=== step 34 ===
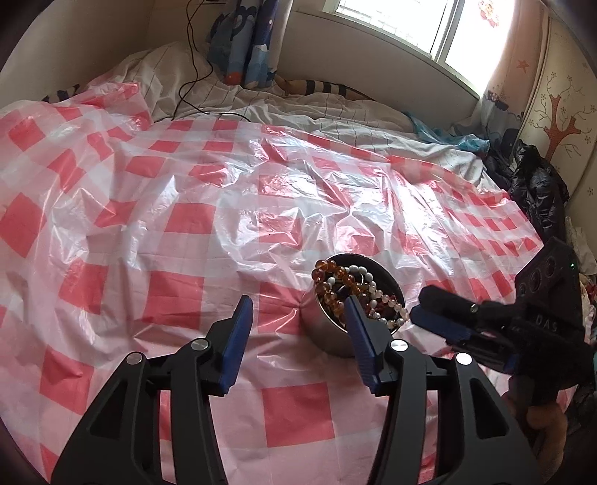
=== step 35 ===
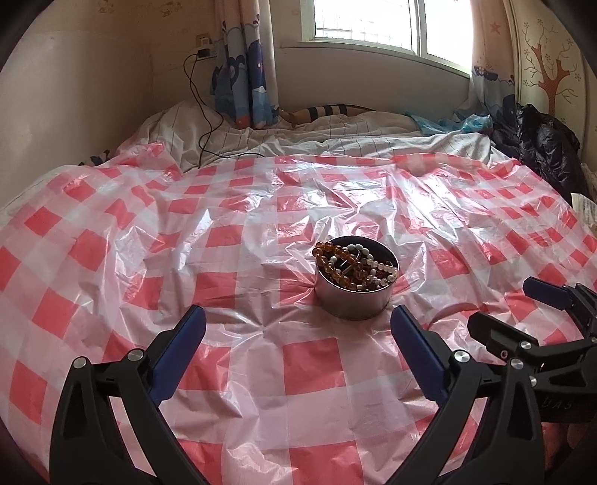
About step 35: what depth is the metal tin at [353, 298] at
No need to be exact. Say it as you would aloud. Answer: Twenty-three centimetres
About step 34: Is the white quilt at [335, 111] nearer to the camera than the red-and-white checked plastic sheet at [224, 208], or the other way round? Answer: The red-and-white checked plastic sheet
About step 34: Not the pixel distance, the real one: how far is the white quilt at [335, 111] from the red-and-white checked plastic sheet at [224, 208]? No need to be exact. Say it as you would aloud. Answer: Sixty-two centimetres
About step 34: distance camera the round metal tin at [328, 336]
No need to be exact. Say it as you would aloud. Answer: Nineteen centimetres
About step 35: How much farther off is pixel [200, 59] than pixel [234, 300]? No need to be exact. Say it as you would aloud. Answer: Forty-seven centimetres
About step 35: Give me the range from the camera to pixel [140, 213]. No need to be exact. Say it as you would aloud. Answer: Thirty-five centimetres
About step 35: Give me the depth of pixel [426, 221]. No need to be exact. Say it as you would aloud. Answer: Thirty-seven centimetres
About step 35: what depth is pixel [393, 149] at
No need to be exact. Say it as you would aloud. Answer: Sixty-five centimetres
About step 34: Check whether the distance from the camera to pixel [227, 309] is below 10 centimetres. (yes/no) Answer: No
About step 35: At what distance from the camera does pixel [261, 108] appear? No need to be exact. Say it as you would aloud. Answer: Seventy-seven centimetres
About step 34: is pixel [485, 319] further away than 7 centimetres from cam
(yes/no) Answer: Yes
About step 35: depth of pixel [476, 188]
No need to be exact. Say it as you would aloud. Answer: Fifty centimetres
